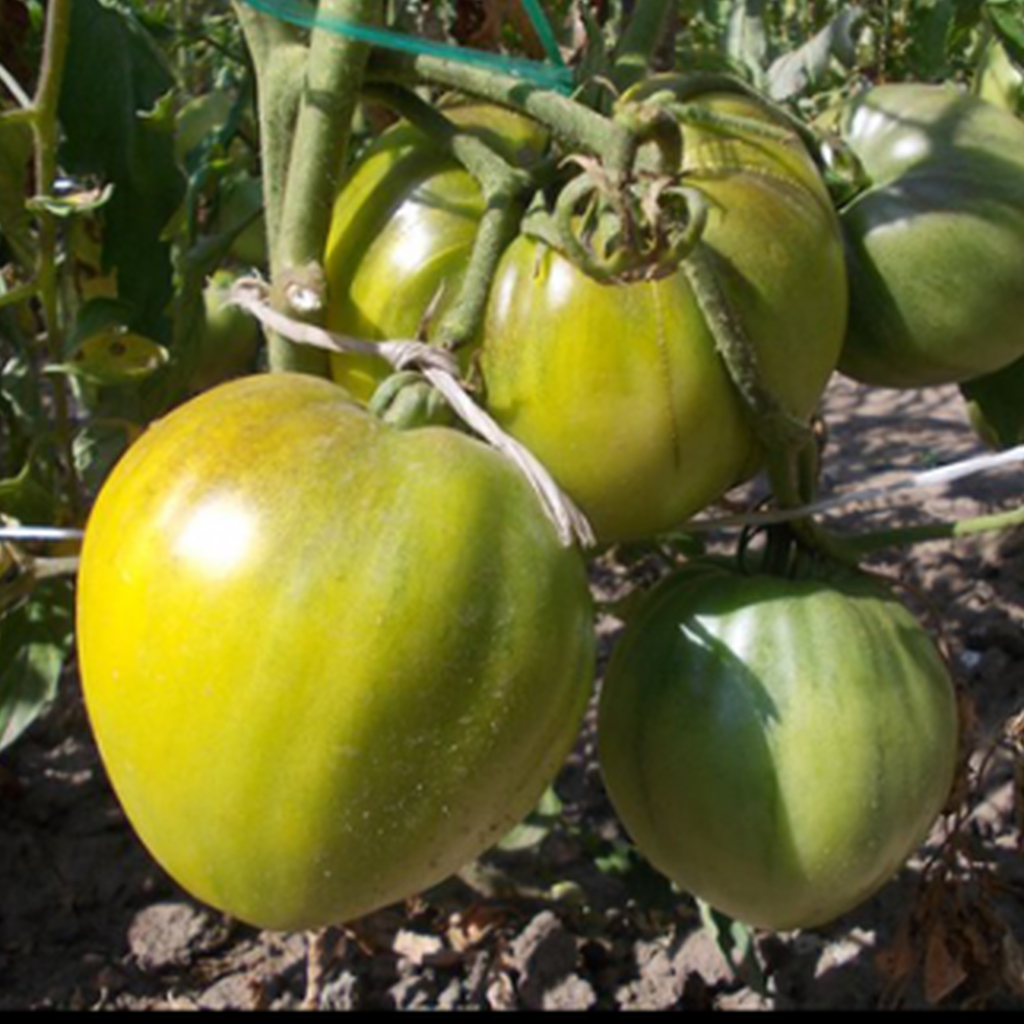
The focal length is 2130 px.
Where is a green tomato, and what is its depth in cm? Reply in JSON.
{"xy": [324, 648], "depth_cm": 36.5}
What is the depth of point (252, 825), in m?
0.37
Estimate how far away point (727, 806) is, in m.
0.44
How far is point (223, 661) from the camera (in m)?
0.37
